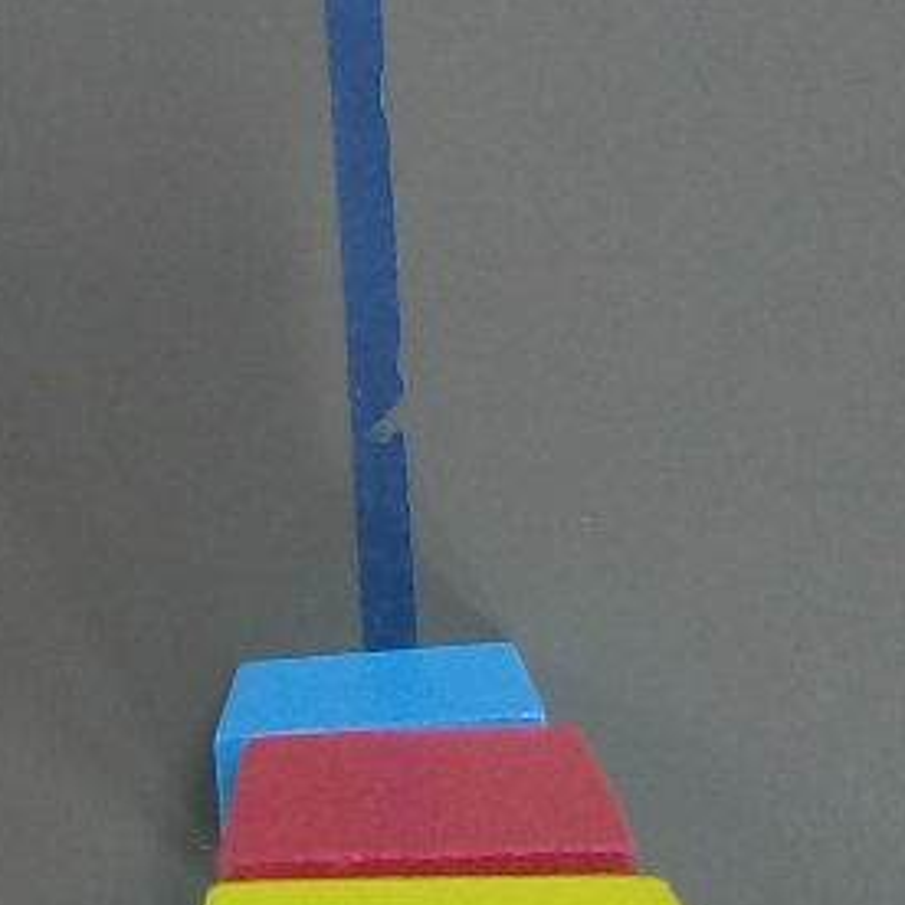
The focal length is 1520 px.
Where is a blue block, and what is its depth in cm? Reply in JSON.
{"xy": [421, 686], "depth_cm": 24.8}
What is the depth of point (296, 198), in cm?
27.0
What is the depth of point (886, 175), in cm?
26.9
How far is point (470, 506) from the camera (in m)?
0.27
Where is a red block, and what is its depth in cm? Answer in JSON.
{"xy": [385, 801], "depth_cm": 19.6}
